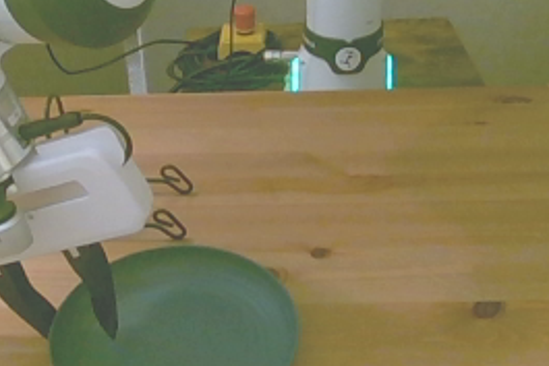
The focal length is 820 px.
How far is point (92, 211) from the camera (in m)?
0.556
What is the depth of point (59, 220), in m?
0.563
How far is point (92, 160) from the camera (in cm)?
53.3
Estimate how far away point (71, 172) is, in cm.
54.0
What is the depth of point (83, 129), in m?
0.538
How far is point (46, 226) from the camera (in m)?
0.568
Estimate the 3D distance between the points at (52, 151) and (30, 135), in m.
0.020
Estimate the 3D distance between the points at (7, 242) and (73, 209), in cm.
6.2
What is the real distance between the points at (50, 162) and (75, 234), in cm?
6.1
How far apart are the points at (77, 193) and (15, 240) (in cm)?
6.6
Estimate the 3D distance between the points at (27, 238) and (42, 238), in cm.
1.1
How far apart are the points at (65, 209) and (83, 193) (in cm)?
2.1
